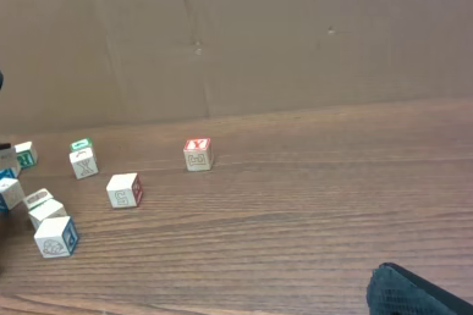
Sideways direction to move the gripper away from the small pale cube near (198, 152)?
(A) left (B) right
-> A
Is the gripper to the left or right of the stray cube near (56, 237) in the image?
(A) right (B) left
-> A
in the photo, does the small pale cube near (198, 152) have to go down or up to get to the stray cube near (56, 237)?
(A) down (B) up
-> A
